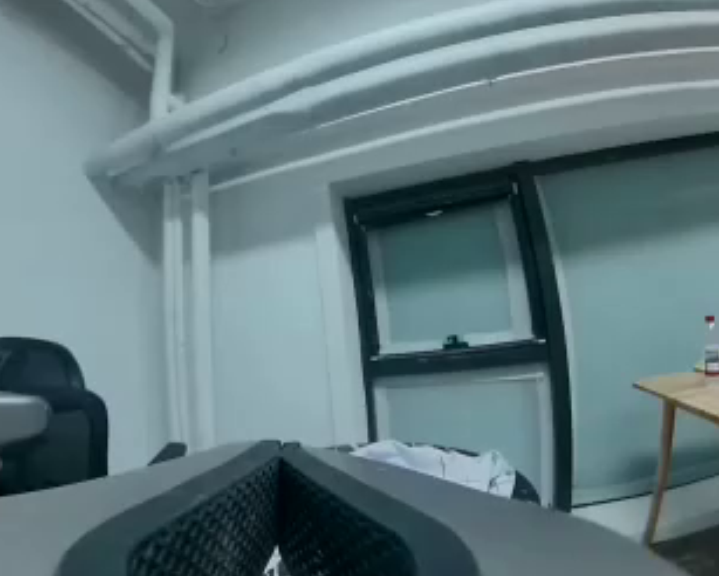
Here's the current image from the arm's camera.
In this picture, how far from the camera is the point at x=596, y=214? (in m) Answer in JSON. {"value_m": 1.62}
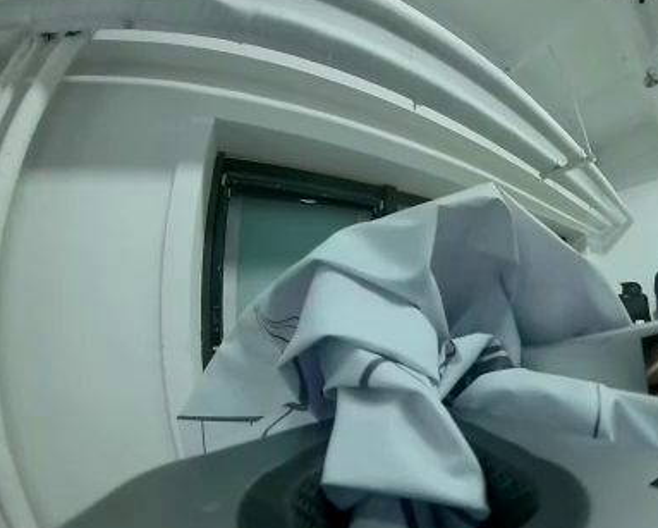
In this picture, how far from the camera is the point at x=481, y=57? (in m) Answer in JSON. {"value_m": 0.74}
